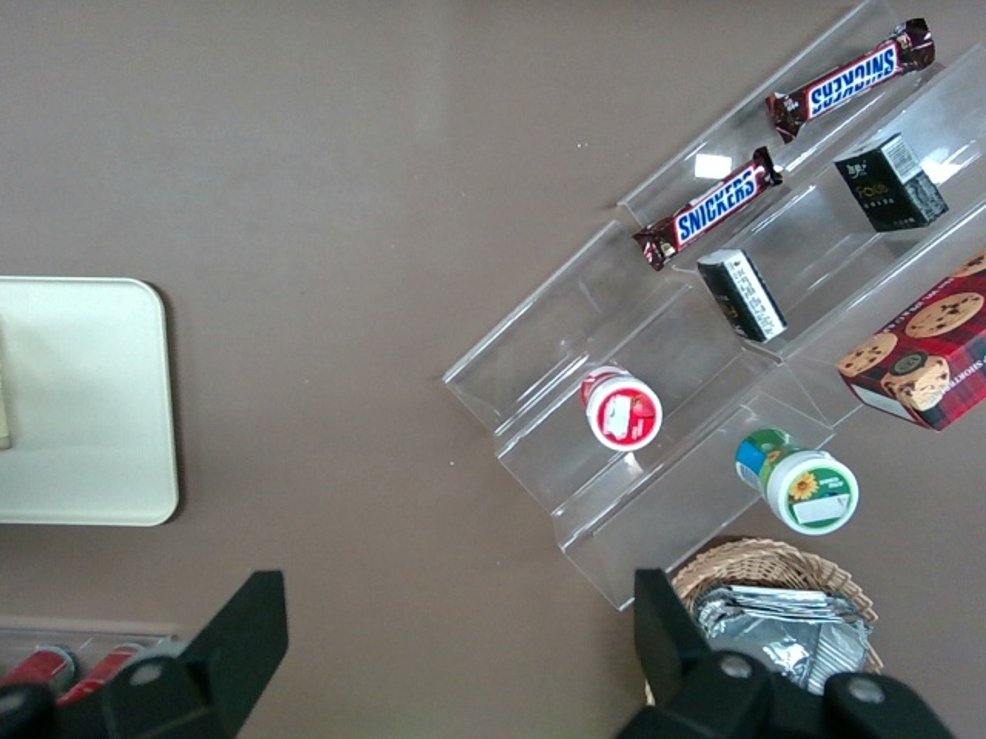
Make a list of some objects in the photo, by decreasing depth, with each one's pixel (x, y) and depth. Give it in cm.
- wicker basket: [744, 561]; 62.3 cm
- chocolate bar: [667, 237]; 51.2 cm
- white jar red label: [623, 413]; 40.6 cm
- white jar green label: [808, 490]; 37.4 cm

